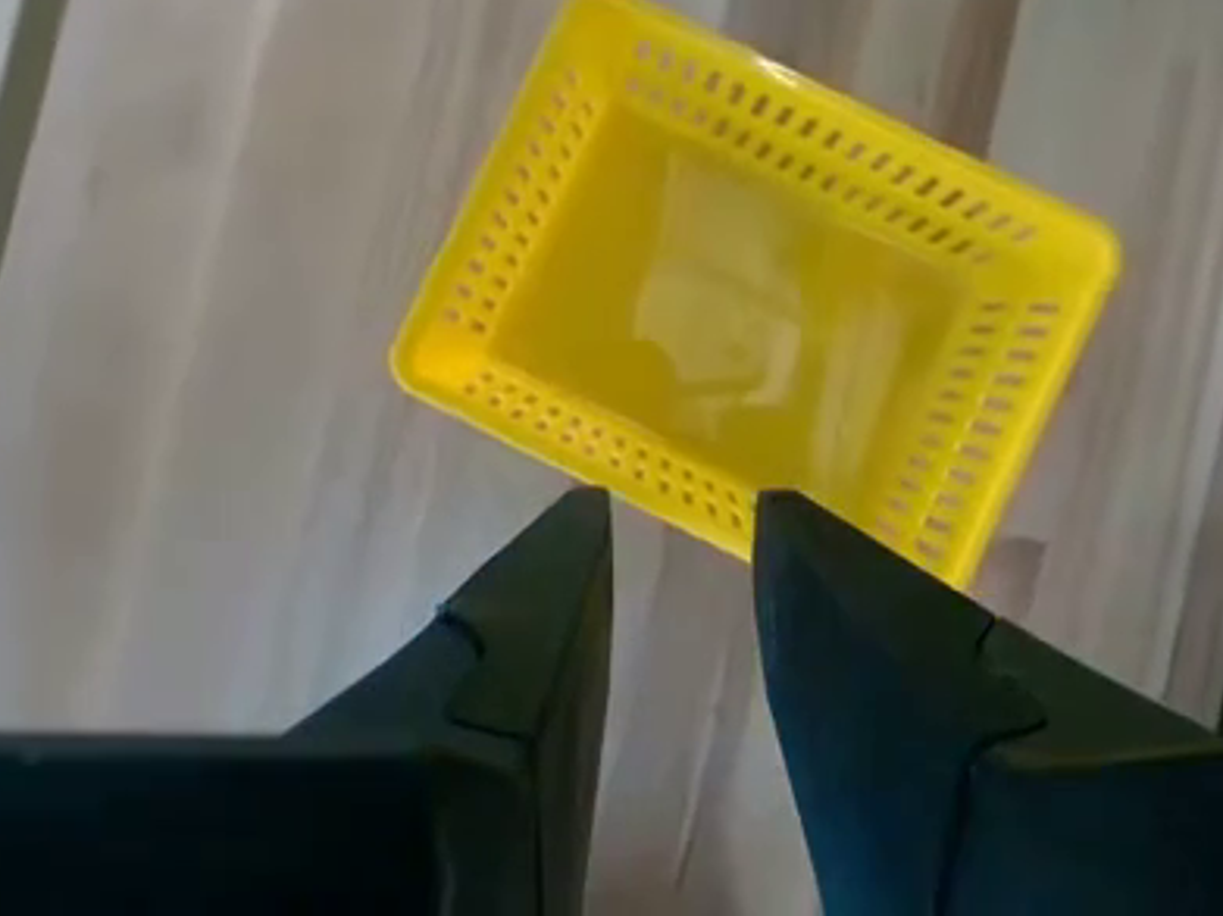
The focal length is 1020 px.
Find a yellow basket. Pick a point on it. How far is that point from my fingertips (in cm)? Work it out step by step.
Where the fingertips would meet: at (701, 539), depth ≈ 11.0 cm
Yellow basket: at (739, 307), depth ≈ 30.7 cm
Forward = object depth - fingertip depth = 30.7 - 11.0 = 19.7 cm
Right of the fingertips ≈ 3.0 cm
Down from the fingertips ≈ -3.6 cm
Total distance = √(forward² + right² + down²) = √(19.7² + 3.0² + (-3.6)²) = 20.2 cm
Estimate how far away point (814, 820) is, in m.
0.083
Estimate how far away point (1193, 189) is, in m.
0.308
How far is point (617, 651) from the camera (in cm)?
30.5
